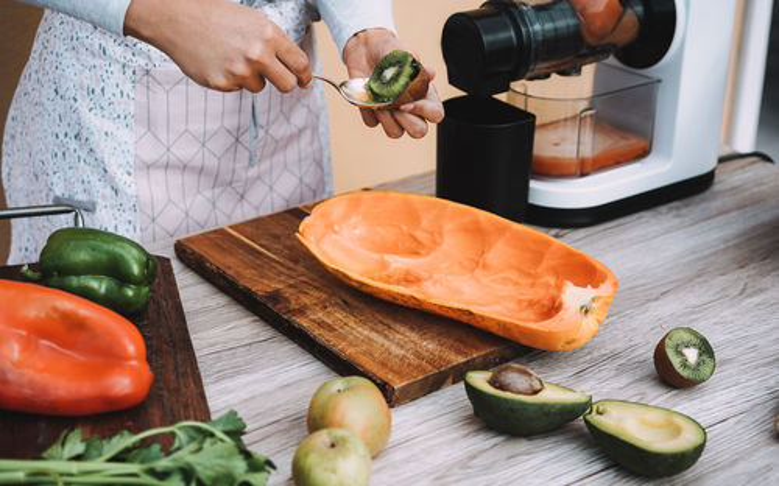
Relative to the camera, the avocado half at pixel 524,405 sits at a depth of 1.1 meters.
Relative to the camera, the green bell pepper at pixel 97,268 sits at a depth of 1.3 meters.
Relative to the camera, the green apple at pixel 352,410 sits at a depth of 1.1 meters.
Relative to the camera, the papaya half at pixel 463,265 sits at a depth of 1.4 meters.
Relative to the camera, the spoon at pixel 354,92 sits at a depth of 1.5 meters.
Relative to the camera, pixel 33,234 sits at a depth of 1.7 meters.
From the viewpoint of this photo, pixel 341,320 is 1.3 meters away.
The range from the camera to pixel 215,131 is 1.6 meters.
